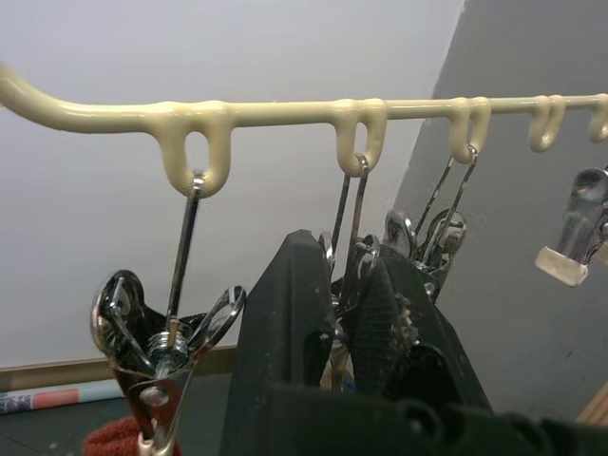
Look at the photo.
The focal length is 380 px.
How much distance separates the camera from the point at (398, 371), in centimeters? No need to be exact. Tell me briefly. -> About 7 centimeters.
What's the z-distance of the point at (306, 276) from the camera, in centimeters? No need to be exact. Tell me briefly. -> 7 centimeters, roughly.
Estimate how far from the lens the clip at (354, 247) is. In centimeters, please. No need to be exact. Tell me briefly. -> Looks like 10 centimeters.
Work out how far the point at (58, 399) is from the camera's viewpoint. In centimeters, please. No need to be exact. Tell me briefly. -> Depth: 85 centimeters.
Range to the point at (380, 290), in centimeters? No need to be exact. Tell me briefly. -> About 8 centimeters from the camera.
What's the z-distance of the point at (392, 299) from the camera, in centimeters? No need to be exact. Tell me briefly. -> Its depth is about 7 centimeters.
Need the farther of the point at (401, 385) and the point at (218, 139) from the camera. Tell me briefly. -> The point at (218, 139) is the farther one.
